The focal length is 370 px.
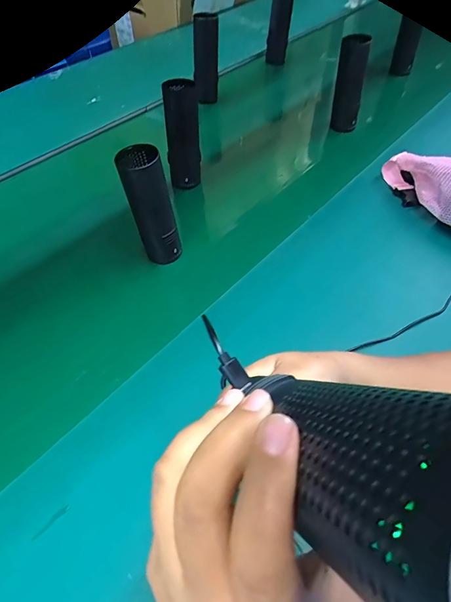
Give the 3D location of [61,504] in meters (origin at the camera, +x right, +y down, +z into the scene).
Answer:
(-0.155, 0.192, 0.350)

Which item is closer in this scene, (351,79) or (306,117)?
(351,79)

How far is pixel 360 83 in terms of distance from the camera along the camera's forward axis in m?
0.707

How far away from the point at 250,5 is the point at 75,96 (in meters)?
0.668

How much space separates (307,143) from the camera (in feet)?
6.684

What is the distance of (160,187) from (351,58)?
0.496m

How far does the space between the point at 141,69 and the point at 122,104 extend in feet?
0.592

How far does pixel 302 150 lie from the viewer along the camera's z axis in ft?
7.014

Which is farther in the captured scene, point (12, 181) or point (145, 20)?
point (145, 20)

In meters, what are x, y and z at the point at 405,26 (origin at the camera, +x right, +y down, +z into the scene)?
(0.440, -0.671, 0.907)

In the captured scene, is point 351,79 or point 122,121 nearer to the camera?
point 351,79

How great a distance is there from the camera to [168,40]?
3.516 ft

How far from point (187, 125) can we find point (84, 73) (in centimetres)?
55.1

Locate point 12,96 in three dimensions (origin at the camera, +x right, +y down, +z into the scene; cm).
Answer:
(-50.6, -48.7, 88.2)

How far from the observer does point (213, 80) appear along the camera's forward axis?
82.1 cm

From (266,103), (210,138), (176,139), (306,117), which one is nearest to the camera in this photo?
(176,139)

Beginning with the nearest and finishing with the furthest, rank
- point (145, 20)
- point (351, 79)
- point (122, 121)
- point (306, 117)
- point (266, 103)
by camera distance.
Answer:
point (351, 79), point (122, 121), point (266, 103), point (145, 20), point (306, 117)

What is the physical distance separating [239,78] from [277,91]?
11.8 cm

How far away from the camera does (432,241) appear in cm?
56.9

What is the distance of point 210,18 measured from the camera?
74.4cm

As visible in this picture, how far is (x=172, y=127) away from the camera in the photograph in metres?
0.602

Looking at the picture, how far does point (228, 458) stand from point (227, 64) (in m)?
1.191

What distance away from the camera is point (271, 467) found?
105mm
